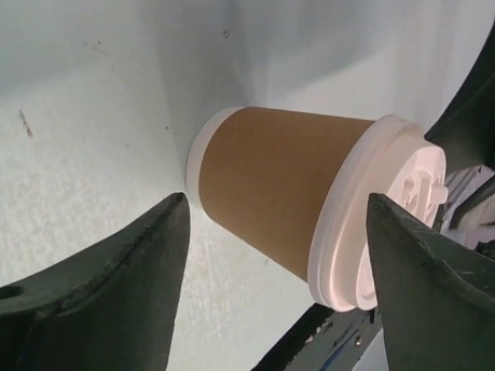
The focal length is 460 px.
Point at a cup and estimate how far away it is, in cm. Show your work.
Position in the image: (287, 168)
Edges: (264, 254), (353, 119)
Size in pixels = √((353 - 264)² + (254 - 119)²) = 162 px
Physical size ≈ 7.1 cm
Distance = focal length · physical size / size in pixels = 460 · 7.1 / 162 = 20.2 cm
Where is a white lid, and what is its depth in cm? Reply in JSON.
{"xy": [392, 166], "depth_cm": 18.2}
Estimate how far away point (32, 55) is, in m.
0.160
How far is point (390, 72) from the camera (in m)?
0.406
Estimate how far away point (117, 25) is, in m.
0.183
